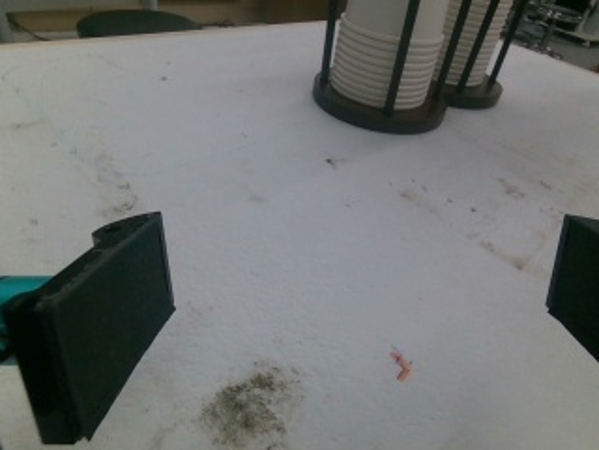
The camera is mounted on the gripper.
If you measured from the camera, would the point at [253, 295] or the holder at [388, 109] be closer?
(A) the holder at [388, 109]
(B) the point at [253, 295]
B
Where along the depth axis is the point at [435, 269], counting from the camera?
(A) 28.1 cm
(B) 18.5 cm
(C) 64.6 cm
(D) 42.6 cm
B
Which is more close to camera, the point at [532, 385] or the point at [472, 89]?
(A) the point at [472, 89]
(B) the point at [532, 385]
B
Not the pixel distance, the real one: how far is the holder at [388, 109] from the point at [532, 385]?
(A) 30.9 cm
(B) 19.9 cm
B
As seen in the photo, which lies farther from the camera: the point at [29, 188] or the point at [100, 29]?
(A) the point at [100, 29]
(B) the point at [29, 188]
A
